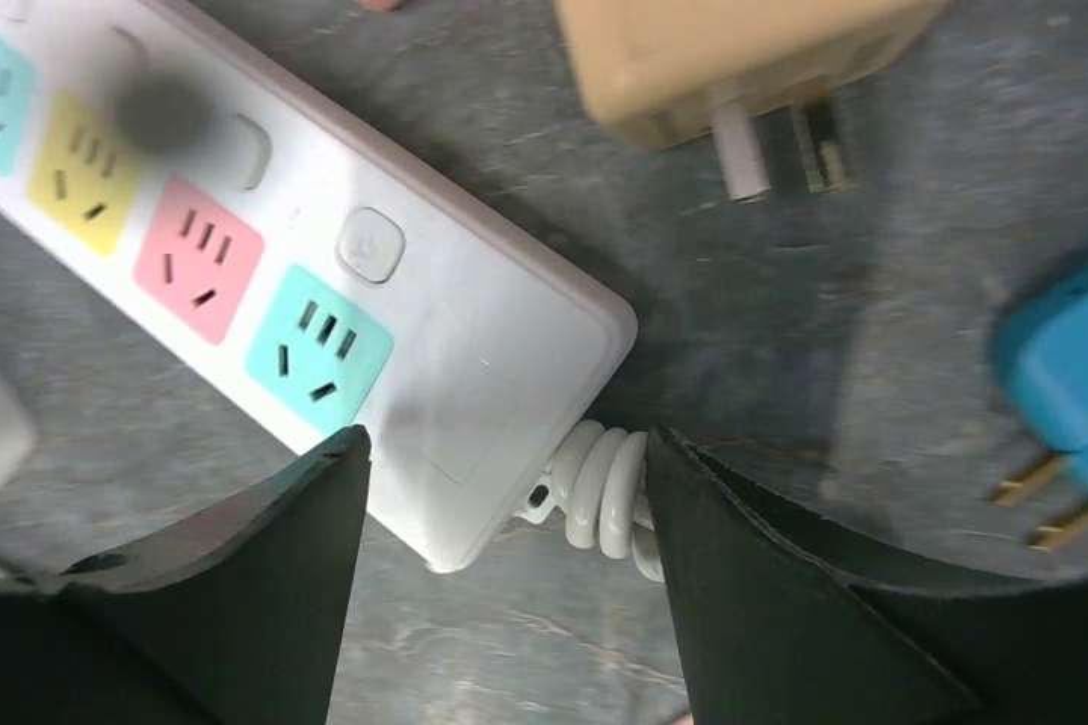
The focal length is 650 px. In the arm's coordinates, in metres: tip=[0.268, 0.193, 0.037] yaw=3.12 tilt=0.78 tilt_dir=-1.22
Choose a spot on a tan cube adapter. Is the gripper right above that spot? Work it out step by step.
Tan cube adapter: pixel (686, 64)
Where the gripper would land: (507, 439)
Gap right in the picture ≈ 0.038 m
Gap up in the picture ≈ 0.071 m
Picture right, in the arm's axes = (cos(yaw), sin(yaw)) = (cos(3.12), sin(3.12)) = (-1.000, 0.022)
Picture up, in the arm's axes = (-sin(yaw), cos(yaw)) = (-0.022, -1.000)
Move = gap right * picture right + gap up * picture up = 0.038 * (-1.000, 0.022) + 0.071 * (-0.022, -1.000) = (-0.040, -0.070) m
New position = tip + move = (0.268, 0.193) + (-0.040, -0.070) = (0.228, 0.123) m
Distance to move = sqrt((-0.040)^2 + (-0.070)^2) = 0.081 m
Lined up (within 0.02 m)? 0.081 >= 0.02, so no
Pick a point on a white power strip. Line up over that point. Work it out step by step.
White power strip: pixel (343, 290)
Where the gripper would land: (507, 439)
Gap right in the picture ≈ -0.042 m
Gap up in the picture ≈ 0.033 m
Picture right, in the arm's axes = (cos(yaw), sin(yaw)) = (cos(3.12), sin(3.12)) = (-1.000, 0.022)
Picture up, in the arm's axes = (-sin(yaw), cos(yaw)) = (-0.022, -1.000)
Move = gap right * picture right + gap up * picture up = -0.042 * (-1.000, 0.022) + 0.033 * (-0.022, -1.000) = (0.041, -0.034) m
New position = tip + move = (0.268, 0.193) + (0.041, -0.034) = (0.309, 0.159) m
Distance to move = sqrt(0.041^2 + (-0.034)^2) = 0.053 m
Lined up before the move (within 0.02 m)? 0.053 >= 0.02, so no
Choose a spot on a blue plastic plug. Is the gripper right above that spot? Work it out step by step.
Blue plastic plug: pixel (1073, 346)
Where the gripper would land: (507, 439)
Gap right in the picture ≈ 0.108 m
Gap up in the picture ≈ 0.025 m
Picture right, in the arm's axes = (cos(yaw), sin(yaw)) = (cos(3.12), sin(3.12)) = (-1.000, 0.022)
Picture up, in the arm's axes = (-sin(yaw), cos(yaw)) = (-0.022, -1.000)
Move = gap right * picture right + gap up * picture up = 0.108 * (-1.000, 0.022) + 0.025 * (-0.022, -1.000) = (-0.109, -0.023) m
New position = tip + move = (0.268, 0.193) + (-0.109, -0.023) = (0.159, 0.170) m
Distance to move = sqrt((-0.109)^2 + (-0.023)^2) = 0.111 m
Lined up (within 0.02 m)? 0.111 >= 0.02, so no
